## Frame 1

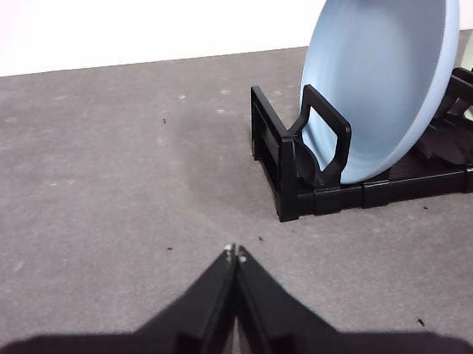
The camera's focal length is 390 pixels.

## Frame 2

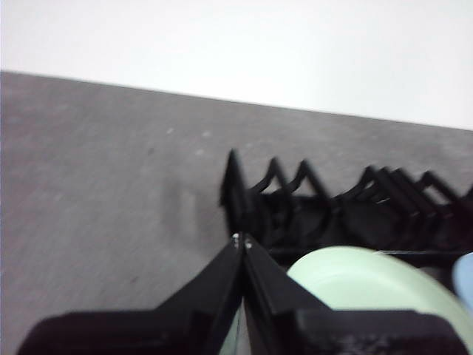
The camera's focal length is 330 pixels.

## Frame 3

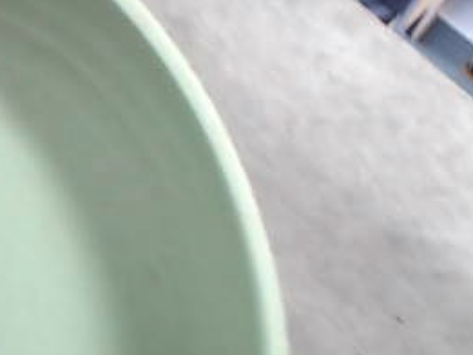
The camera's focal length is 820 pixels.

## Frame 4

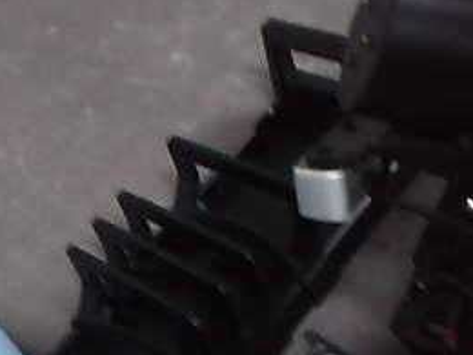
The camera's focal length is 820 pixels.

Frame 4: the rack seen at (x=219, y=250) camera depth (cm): 44.9
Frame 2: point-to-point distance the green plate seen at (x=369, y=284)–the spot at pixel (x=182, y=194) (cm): 24.7
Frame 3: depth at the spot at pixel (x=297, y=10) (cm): 73.3
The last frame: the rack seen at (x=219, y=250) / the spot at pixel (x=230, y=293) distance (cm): 2.9
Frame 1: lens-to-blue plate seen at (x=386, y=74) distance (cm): 32.1
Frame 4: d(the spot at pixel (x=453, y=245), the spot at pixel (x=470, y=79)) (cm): 8.1
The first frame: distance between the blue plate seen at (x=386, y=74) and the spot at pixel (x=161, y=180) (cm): 22.4
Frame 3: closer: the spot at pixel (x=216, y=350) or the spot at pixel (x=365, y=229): spot at pixel (x=216, y=350)
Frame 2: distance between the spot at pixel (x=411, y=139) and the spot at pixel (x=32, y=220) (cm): 75.9
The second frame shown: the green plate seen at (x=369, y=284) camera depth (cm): 36.6
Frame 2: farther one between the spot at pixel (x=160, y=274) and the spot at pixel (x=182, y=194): spot at pixel (x=182, y=194)
